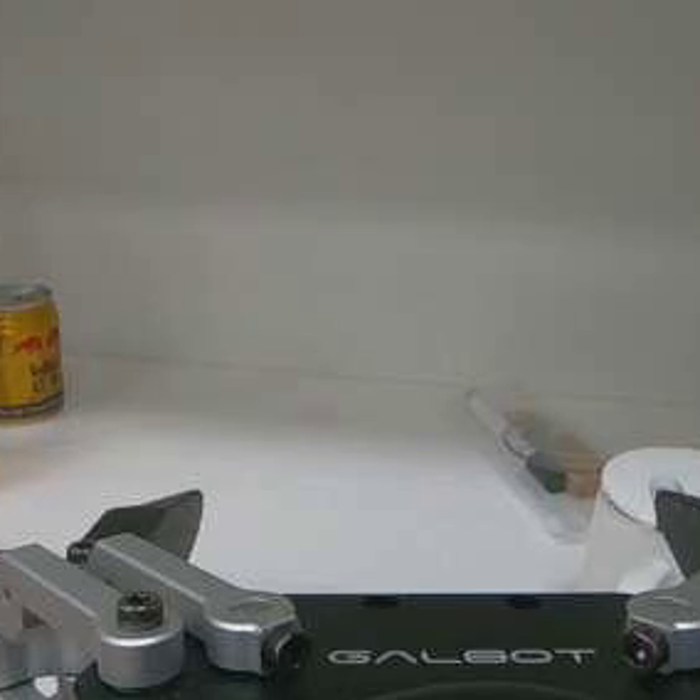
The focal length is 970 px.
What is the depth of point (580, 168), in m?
0.738
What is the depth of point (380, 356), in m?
0.805
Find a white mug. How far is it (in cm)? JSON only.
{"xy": [627, 555], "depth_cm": 42.9}
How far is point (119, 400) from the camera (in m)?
0.756
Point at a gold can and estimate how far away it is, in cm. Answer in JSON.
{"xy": [13, 321], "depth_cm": 68.7}
